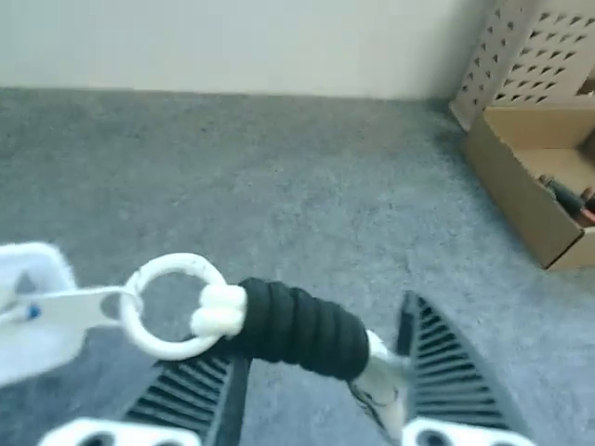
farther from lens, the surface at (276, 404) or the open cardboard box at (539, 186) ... open cardboard box at (539, 186)
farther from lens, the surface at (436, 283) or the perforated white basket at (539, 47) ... perforated white basket at (539, 47)
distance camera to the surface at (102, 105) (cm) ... 38.7
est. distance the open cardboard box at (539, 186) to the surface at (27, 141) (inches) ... 16.7
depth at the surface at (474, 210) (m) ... 0.382
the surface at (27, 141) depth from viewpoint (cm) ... 34.0
